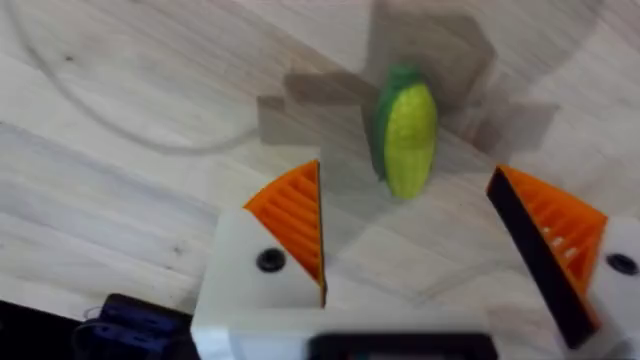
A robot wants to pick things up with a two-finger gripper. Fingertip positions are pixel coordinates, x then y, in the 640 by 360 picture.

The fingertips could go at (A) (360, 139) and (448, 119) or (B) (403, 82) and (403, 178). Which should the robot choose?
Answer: A

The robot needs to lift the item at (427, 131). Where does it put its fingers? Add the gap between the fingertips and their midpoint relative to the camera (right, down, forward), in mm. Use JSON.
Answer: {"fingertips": [[358, 139], [449, 129]], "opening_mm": 55, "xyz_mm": [53, -30, 225]}

